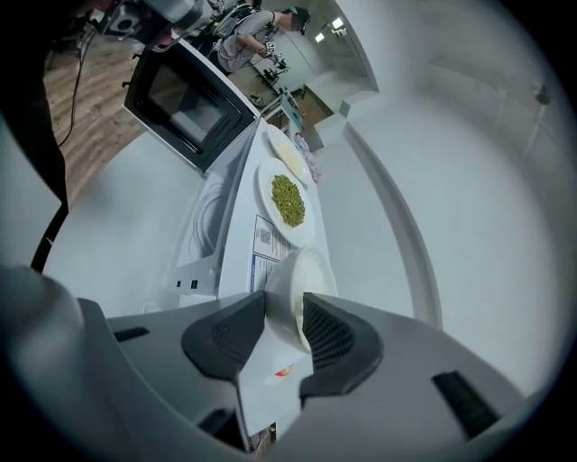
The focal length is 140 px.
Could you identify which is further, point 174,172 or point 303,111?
point 303,111

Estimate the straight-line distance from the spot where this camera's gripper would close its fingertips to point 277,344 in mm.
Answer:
68

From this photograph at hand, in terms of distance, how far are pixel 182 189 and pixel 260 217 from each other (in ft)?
1.030

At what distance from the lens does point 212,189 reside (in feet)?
1.134

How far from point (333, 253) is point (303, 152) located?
49.22 inches

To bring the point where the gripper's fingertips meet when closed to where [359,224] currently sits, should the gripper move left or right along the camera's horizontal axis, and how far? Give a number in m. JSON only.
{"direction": "right", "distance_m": 0.682}

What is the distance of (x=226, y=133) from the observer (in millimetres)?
280

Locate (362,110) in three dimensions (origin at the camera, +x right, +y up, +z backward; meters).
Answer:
(1.138, 1.757, -1.498)

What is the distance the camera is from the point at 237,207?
133 mm

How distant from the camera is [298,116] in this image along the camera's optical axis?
245.2 centimetres

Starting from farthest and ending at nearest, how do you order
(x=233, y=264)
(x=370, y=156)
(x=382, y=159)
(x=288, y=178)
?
(x=370, y=156), (x=382, y=159), (x=288, y=178), (x=233, y=264)

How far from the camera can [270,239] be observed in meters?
0.158

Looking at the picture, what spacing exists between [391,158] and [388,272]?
107.2 cm

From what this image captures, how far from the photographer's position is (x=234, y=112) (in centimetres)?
23.8

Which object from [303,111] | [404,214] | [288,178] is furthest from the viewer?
[303,111]

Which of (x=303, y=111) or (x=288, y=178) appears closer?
(x=288, y=178)

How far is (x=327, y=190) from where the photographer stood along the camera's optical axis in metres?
1.570

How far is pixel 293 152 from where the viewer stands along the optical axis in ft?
0.995

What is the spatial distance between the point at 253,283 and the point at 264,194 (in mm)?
101

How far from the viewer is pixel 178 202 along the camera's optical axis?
0.978ft

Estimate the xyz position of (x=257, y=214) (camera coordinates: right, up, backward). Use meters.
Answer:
(-0.033, 0.016, -0.152)

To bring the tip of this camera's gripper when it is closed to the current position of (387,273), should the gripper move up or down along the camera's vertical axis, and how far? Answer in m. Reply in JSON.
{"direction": "down", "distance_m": 0.296}

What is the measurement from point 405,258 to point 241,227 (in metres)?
1.202

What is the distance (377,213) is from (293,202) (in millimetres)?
1213

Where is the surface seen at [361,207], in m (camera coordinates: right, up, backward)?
(0.734, 0.198, -1.223)

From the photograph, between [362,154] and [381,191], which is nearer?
[381,191]

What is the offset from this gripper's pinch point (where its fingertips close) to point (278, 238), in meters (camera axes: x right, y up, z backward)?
(-0.004, 0.040, -0.063)
